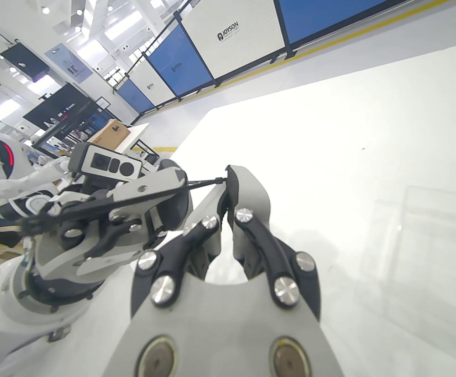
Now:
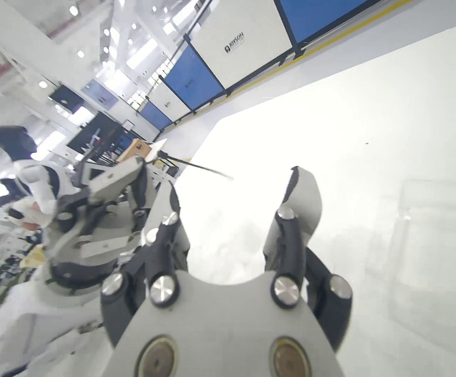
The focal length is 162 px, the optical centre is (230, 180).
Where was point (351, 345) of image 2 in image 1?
[346, 342]
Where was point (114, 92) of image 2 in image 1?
[87, 63]
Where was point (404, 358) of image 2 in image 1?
[396, 354]
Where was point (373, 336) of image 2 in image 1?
[367, 334]
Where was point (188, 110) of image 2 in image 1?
[173, 95]
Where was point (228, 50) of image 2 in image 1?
[220, 38]
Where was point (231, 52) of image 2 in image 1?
[224, 40]
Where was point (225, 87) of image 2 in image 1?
[214, 76]
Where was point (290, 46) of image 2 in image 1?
[283, 45]
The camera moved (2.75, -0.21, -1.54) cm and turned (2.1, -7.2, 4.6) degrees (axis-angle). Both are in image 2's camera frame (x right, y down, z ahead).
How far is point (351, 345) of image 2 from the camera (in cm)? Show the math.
Same point in image 1: (346, 342)
Lens distortion: small
With the camera's turn undone = (346, 342) rotated by (-2.1, 7.2, -4.6) degrees = (402, 362)
Parallax in x = 402 - 351 = 51 px
Pixels from centre = 402 - 230 = 172 px
Depth = (focal length * move right - pixels from centre * move ahead) / parallax = (162 * 2.75 - 172 * (-1.54)) / 51 = (445.5 - (-264.88)) / 51 = 710.38 / 51 = 13.9 cm
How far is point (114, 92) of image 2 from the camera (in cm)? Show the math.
Same point in image 1: (87, 63)
Lens distortion: small
With the camera's turn undone = (87, 63) rotated by (-2.1, 7.2, -4.6) degrees = (115, 92)
Parallax in x = 115 - 114 = 1 px, too small to triangulate
Depth by eye ~ 422.7 cm
